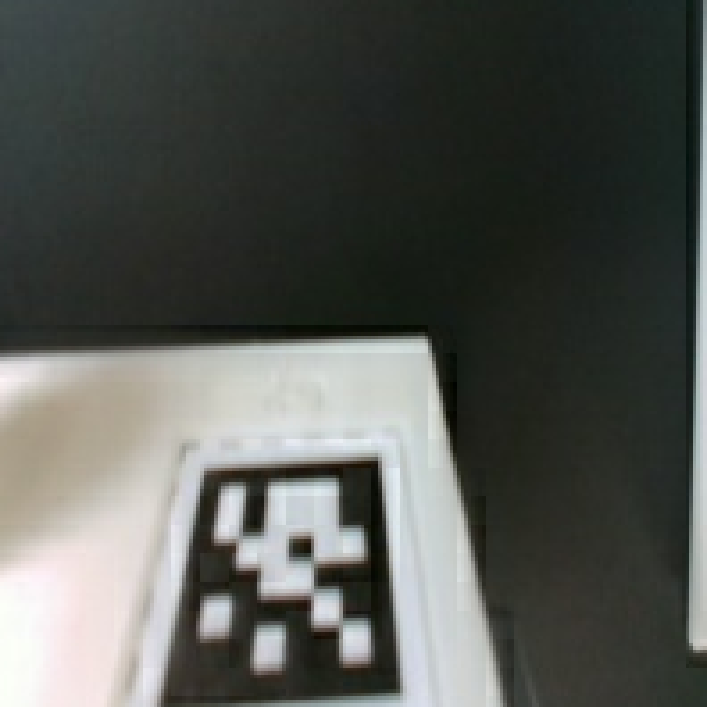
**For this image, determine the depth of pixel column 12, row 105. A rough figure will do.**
96 millimetres

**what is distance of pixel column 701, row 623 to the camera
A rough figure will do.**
107 millimetres

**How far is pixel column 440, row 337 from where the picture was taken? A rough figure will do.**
101 millimetres

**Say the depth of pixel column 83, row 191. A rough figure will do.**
98 millimetres

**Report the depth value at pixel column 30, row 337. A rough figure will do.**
102 millimetres

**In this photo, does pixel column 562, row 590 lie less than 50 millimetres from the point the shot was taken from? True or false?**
False

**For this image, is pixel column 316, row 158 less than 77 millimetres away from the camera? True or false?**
False

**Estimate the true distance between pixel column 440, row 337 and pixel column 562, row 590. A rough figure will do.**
37 millimetres

